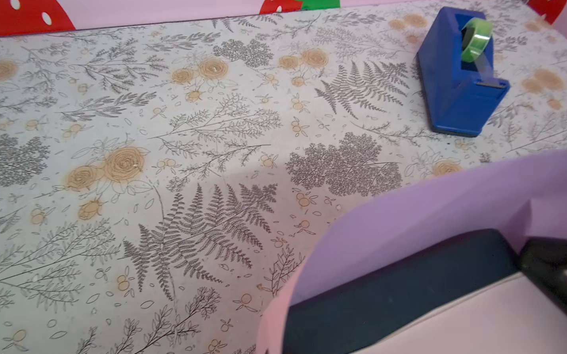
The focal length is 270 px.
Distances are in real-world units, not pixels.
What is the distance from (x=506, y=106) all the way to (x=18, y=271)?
23.43 inches

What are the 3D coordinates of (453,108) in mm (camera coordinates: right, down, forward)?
(199, -73, 325)

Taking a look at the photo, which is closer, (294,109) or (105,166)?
(105,166)

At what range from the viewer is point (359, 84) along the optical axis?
0.391 meters

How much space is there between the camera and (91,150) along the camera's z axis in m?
0.295

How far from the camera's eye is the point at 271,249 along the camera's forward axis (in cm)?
25.0

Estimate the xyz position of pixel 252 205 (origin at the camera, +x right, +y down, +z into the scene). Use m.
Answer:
(-0.032, 0.029, 0.274)

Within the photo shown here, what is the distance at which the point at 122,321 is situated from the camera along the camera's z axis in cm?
20.7

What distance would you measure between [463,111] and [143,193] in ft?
1.210

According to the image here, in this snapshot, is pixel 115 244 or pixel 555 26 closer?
pixel 115 244

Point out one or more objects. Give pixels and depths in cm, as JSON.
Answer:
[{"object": "box", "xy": [385, 309], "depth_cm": 11.0}]

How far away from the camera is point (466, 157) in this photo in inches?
13.15

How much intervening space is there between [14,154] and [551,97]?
69.7 centimetres

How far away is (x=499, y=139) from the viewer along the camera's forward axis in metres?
0.356

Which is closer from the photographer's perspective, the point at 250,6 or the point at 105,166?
the point at 105,166

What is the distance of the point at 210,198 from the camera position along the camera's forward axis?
0.275 m

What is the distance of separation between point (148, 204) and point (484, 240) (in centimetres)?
27.1

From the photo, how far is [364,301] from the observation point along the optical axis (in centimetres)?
11.0
